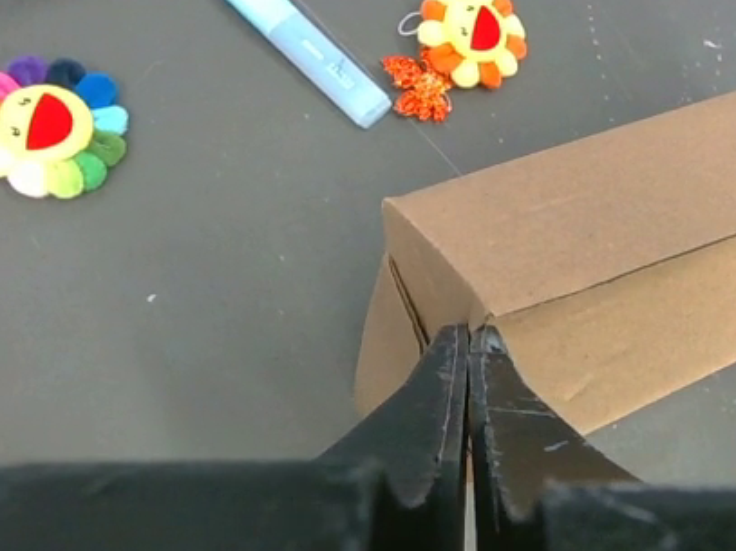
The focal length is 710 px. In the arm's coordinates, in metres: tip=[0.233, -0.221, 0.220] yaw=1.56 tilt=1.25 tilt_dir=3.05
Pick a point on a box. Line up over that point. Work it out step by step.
Box: pixel (639, 255)
Going straight down, the gripper lands at: (371, 445)
Offset right in the image ≈ 0.038 m
Offset up in the image ≈ 0.020 m
Image right, in the arm's axes = (cos(yaw), sin(yaw)) = (cos(1.56), sin(1.56)) = (0.011, 1.000)
Image up, in the arm's axes = (-sin(yaw), cos(yaw)) = (-1.000, 0.011)
Move = offset right × image right + offset up × image up = 0.038 × (0.011, 1.000) + 0.020 × (-1.000, 0.011) = (-0.020, 0.038) m
New position = tip + move = (0.233, -0.221) + (-0.020, 0.038) = (0.213, -0.183) m
Distance to move = √((-0.020)² + 0.038²) = 0.043 m
Already lined up (within 0.02 m)? 0.043 ≥ 0.02, so no
